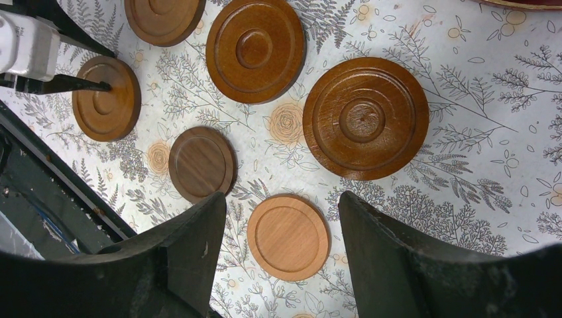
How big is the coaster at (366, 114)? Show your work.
True size ~ 10.8 cm
Edge pixels: (303, 118), (428, 118)
Size in the image = 428 - 303 = 125 px
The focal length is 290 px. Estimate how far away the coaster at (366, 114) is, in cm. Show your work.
Distance = focal length * true size / size in the image = 290 * 10.8 / 125 = 25.1 cm
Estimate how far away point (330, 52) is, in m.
0.27
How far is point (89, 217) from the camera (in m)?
0.40
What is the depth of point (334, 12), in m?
0.27
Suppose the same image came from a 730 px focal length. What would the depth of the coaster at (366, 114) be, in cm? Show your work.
Distance = focal length * true size / size in the image = 730 * 10.8 / 125 = 63.1 cm
